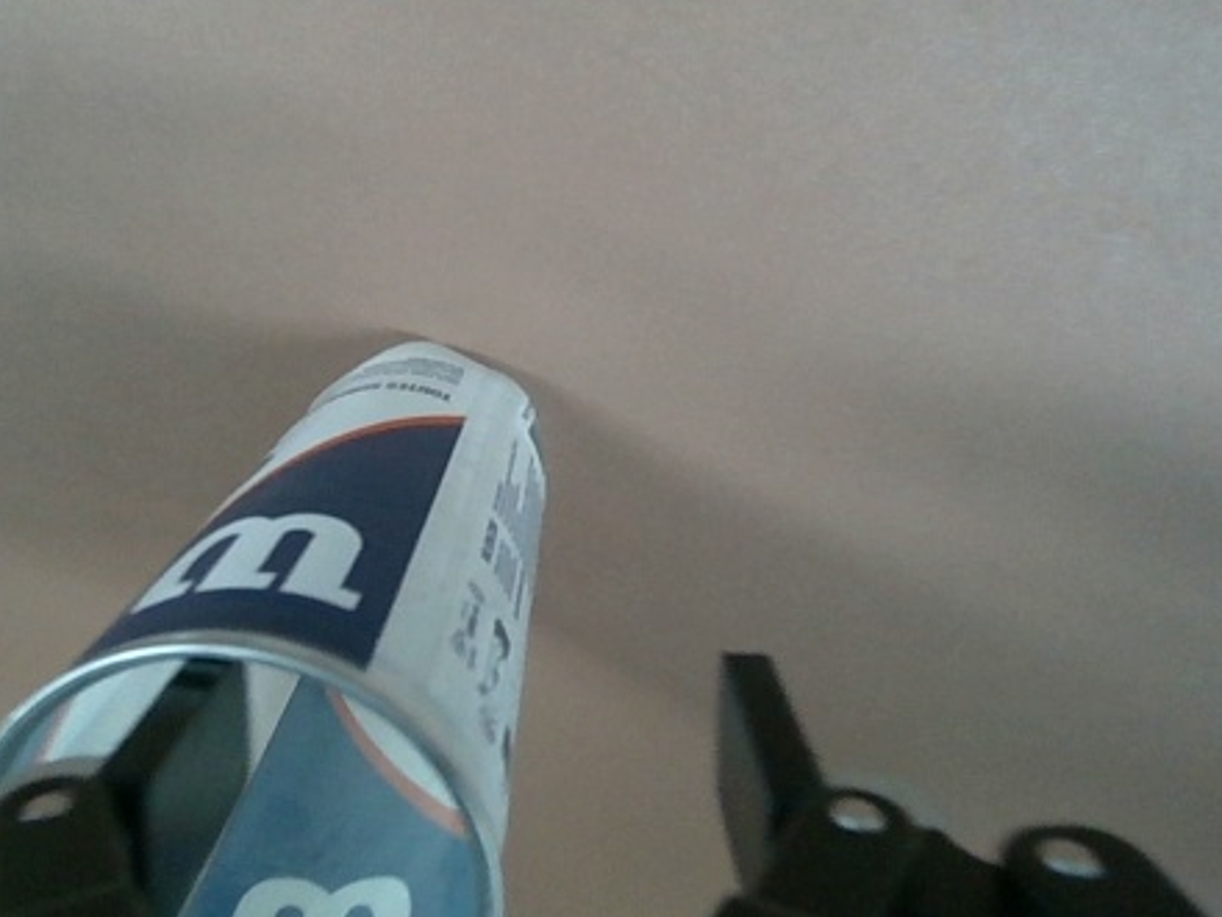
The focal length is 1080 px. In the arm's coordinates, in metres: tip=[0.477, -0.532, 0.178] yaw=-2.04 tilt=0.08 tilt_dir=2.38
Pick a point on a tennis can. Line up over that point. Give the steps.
Tennis can: at (390, 551)
Where the gripper would land: (482, 735)
Error right in the picture ≈ -0.016 m
Error up in the picture ≈ 0.023 m
Picture right, in the arm's axes = (cos(yaw), sin(yaw)) = (cos(-2.04), sin(-2.04)) = (-0.452, -0.892)
Picture up, in the arm's axes = (-sin(yaw), cos(yaw)) = (0.892, -0.452)
Move = error right * picture right + error up * picture up = -0.016 * (-0.452, -0.892) + 0.023 * (0.892, -0.452) = (0.028, 0.004) m
Goal = tip + move = (0.477, -0.532) + (0.028, 0.004) = (0.505, -0.528) m
Distance to move = sqrt(0.028^2 + 0.004^2) = 0.028 m
Lined up to begin with (within 0.02 m)? 0.028 >= 0.02, so no
